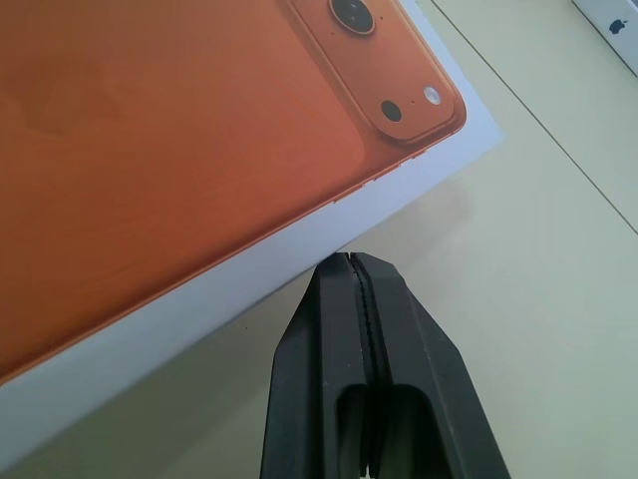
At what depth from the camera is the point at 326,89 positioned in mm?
107

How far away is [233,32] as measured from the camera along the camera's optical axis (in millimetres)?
101

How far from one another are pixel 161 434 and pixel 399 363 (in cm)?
5.8

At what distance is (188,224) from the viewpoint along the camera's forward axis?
0.268ft

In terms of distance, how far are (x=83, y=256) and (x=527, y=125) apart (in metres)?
0.23

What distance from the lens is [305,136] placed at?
10.0 cm

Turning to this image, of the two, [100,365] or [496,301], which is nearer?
[100,365]

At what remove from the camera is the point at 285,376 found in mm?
61

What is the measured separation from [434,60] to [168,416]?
12.8 cm

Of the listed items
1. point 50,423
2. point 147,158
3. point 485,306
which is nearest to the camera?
point 50,423

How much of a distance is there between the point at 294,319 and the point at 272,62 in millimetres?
68

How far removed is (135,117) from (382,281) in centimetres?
6.3

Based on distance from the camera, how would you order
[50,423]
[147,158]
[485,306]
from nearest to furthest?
1. [50,423]
2. [147,158]
3. [485,306]

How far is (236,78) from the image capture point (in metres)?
0.10

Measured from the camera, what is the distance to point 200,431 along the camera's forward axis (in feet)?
0.29

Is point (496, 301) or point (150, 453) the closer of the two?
point (150, 453)

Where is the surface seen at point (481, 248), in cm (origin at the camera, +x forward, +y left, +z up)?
(16.1, -6.9, -0.4)

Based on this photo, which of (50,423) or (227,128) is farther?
(227,128)

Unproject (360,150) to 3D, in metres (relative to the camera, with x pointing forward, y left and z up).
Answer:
(0.104, -0.012, 0.023)

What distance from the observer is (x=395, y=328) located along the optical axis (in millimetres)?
67

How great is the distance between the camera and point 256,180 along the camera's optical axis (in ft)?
0.30

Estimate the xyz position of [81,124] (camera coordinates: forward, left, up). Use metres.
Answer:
(0.081, 0.048, 0.024)
